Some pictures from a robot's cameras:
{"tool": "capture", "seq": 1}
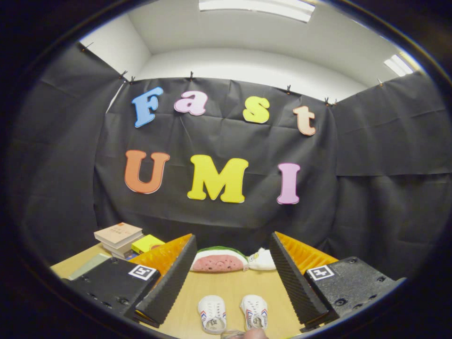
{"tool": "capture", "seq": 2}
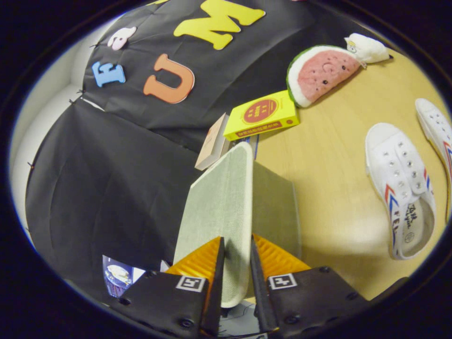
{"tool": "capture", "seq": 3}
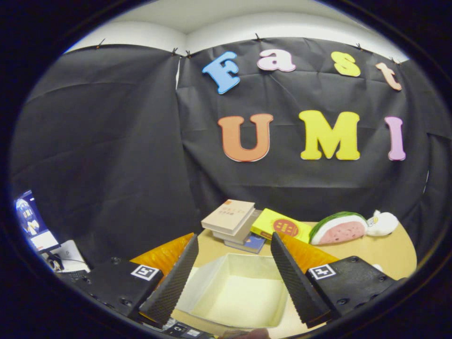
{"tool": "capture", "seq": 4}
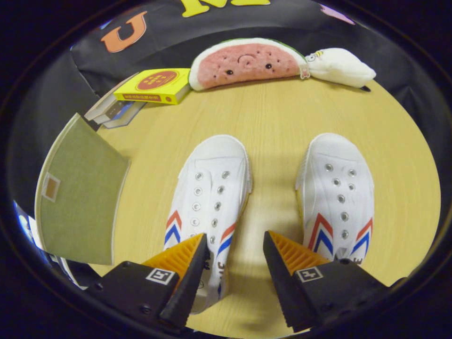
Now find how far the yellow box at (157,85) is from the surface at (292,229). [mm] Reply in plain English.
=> Looks like 490 millimetres.
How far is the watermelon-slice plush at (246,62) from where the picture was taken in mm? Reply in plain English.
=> Maybe 246 millimetres.
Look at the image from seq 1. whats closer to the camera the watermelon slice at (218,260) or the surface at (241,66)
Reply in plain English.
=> That would be the watermelon slice at (218,260).
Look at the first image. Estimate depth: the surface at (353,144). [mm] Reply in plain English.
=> Close to 809 millimetres.
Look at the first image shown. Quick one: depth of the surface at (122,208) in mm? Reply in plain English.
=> That's 828 millimetres.
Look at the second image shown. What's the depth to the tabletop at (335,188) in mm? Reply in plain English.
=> Depth: 226 millimetres.
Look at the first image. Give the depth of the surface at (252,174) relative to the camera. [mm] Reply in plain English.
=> Its depth is about 941 millimetres.
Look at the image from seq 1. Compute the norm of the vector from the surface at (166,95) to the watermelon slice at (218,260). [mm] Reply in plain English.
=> That's roughly 1302 millimetres.
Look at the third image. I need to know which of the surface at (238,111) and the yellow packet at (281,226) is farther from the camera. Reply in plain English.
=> Farther: the surface at (238,111)
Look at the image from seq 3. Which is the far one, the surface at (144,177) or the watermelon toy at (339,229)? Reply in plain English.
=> The surface at (144,177) is the farther one.
